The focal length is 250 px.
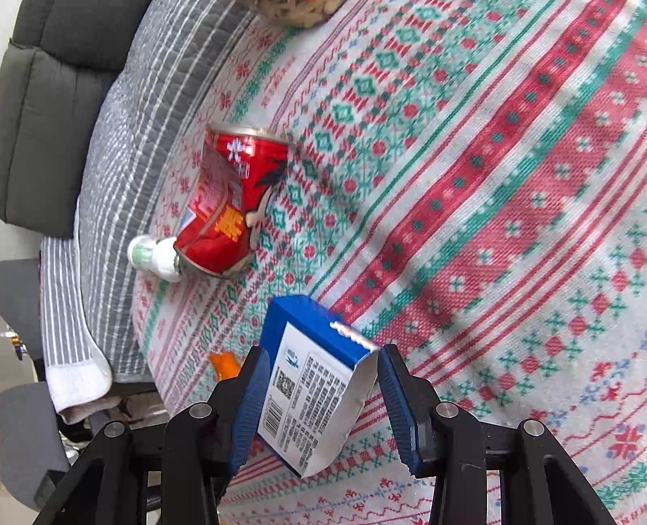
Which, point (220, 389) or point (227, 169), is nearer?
point (220, 389)

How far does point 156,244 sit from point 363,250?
18.4cm

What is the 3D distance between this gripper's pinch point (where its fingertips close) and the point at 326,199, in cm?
7.3

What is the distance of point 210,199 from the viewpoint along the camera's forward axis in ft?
0.510

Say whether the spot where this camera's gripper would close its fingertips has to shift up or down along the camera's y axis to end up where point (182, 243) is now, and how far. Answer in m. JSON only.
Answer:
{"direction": "up", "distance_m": 0.051}

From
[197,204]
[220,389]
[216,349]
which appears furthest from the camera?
[216,349]

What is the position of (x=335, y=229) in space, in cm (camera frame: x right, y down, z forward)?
(0.6, -1.9, 14.3)

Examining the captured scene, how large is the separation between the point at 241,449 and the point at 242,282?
0.437ft

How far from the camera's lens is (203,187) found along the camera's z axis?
0.528 feet

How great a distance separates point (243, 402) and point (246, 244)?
0.098m

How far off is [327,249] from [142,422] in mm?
1877

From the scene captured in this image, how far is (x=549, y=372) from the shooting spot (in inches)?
3.29

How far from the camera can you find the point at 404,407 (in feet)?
0.244

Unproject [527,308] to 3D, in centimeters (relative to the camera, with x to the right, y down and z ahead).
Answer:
(8.0, 1.6, 9.0)

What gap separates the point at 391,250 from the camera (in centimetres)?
12.3

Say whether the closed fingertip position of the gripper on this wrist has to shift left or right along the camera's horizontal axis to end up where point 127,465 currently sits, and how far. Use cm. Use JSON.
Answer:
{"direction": "left", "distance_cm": 5.1}

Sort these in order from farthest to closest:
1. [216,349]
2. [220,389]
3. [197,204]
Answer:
1. [216,349]
2. [197,204]
3. [220,389]

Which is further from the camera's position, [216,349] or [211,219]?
[216,349]

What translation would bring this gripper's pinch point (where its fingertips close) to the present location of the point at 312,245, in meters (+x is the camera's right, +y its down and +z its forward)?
(-0.007, -0.048, 0.022)

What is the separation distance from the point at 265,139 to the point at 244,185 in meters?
0.027

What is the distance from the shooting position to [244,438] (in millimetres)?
73

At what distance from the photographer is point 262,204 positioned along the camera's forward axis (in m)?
0.152

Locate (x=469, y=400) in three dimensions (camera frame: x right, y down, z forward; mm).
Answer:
(67, 61, 107)

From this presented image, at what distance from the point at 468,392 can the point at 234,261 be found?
0.142m

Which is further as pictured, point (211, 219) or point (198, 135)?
point (198, 135)

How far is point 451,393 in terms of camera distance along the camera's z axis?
0.112 metres

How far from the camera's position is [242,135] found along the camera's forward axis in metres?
0.131
